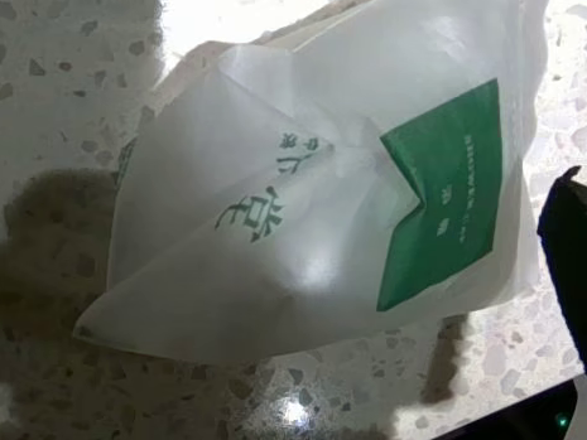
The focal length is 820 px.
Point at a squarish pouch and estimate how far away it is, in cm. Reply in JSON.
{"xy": [340, 189], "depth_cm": 11.7}
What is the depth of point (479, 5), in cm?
12.4
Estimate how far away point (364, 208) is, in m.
0.12
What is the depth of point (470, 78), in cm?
12.0
